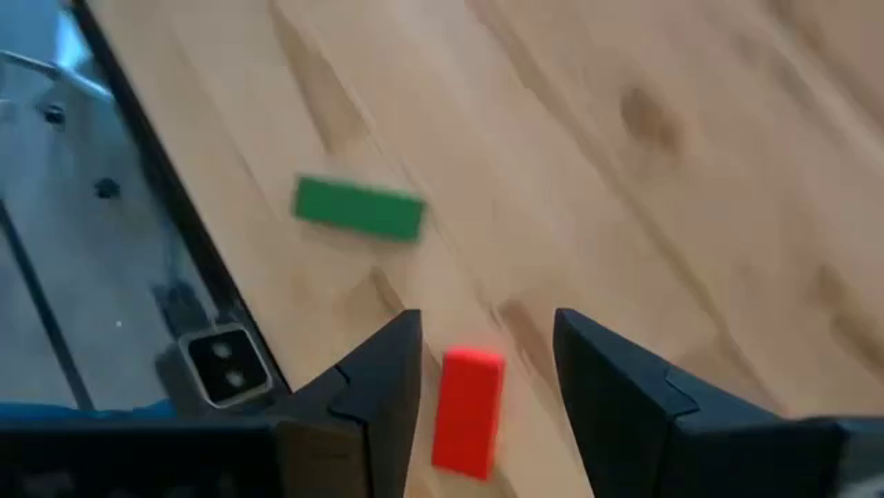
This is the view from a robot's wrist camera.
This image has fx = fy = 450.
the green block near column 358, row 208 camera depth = 25 cm
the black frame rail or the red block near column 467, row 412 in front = the red block
